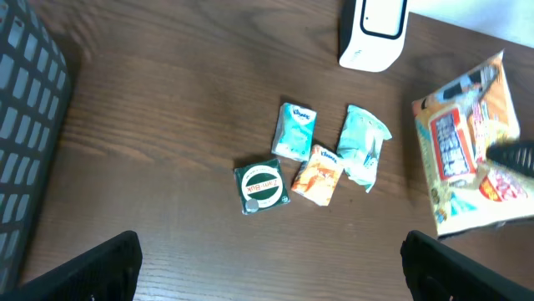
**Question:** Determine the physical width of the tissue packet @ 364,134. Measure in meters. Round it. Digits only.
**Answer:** 0.06

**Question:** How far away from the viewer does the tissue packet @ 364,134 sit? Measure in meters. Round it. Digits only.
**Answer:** 0.40

